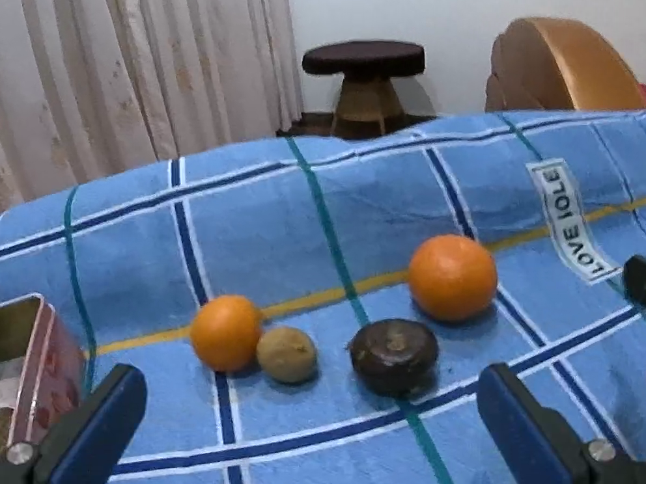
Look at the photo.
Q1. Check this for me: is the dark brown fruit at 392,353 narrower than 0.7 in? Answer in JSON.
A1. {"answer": false}

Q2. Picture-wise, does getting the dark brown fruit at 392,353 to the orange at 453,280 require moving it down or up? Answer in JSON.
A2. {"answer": "up"}

